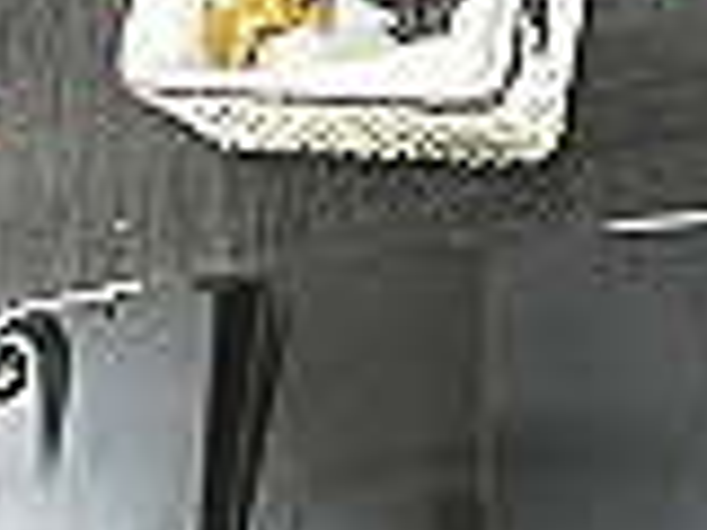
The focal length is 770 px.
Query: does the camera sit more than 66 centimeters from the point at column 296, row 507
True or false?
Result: false
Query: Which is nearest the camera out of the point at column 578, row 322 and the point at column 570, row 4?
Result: the point at column 578, row 322
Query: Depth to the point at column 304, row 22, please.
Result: approx. 80.5 centimeters
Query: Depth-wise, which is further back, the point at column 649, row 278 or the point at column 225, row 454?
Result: the point at column 225, row 454
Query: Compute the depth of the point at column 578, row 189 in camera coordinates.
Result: approx. 69.9 centimeters
